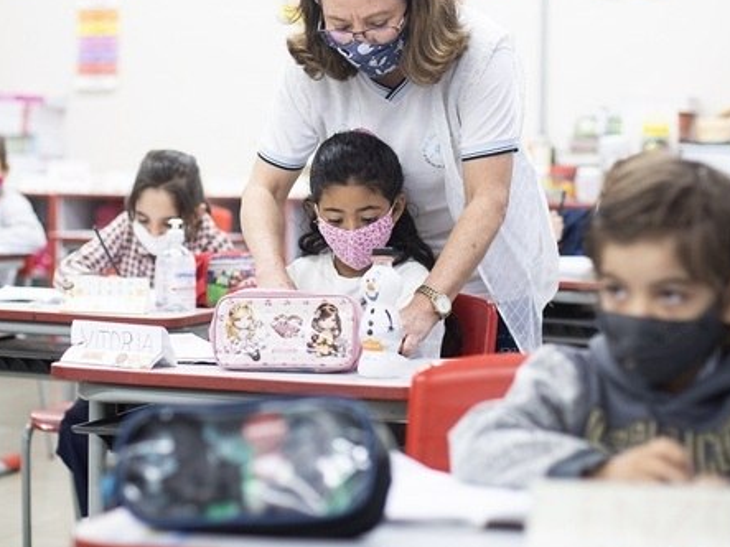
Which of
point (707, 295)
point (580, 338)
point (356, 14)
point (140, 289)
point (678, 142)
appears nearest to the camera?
point (707, 295)

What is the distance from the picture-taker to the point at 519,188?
283 cm

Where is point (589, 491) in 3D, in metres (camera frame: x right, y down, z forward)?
(0.19, 0.18, 1.20)

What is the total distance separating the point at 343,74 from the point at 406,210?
313mm

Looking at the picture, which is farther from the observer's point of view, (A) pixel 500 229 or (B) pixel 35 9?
(B) pixel 35 9

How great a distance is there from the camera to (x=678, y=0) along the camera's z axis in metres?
6.77

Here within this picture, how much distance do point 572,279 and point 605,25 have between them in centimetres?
269

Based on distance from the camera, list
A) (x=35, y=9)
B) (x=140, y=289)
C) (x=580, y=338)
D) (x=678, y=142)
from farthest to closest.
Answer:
(x=35, y=9), (x=678, y=142), (x=580, y=338), (x=140, y=289)

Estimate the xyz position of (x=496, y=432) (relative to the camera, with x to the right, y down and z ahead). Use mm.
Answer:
(137, 165, 1484)

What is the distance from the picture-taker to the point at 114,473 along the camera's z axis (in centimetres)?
131

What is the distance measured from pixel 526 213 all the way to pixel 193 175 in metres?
1.52

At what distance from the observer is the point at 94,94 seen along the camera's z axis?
784 cm

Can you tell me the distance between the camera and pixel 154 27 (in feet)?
25.3

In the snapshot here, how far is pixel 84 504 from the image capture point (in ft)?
10.6

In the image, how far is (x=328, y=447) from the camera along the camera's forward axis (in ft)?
4.26

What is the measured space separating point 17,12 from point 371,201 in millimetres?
5762

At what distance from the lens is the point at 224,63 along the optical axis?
24.9 ft

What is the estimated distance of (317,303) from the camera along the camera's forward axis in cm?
236

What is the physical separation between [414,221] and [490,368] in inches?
41.5

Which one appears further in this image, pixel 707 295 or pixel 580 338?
pixel 580 338

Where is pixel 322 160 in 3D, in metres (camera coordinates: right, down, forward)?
(-0.08, -0.22, 2.78)

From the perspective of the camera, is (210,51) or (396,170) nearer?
(396,170)

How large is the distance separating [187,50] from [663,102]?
8.41ft
